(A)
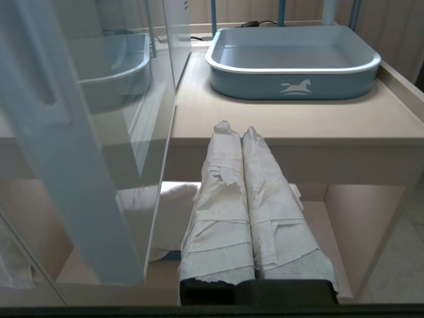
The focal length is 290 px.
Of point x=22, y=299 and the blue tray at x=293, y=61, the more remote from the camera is point x=22, y=299.
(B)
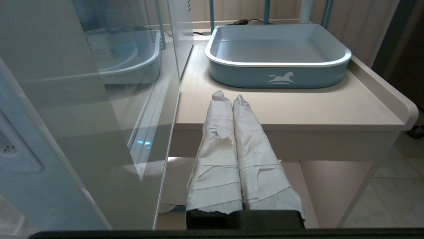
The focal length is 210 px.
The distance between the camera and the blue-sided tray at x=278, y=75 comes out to 48 cm.
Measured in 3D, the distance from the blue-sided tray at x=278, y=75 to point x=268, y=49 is 26 cm.
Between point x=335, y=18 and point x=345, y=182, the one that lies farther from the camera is point x=335, y=18.
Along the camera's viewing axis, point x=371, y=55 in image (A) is 58 cm out.
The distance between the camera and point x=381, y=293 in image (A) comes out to 119 cm.
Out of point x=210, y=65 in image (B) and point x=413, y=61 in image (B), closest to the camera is point x=210, y=65 in image (B).
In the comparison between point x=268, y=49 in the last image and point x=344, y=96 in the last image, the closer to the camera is point x=344, y=96 in the last image.
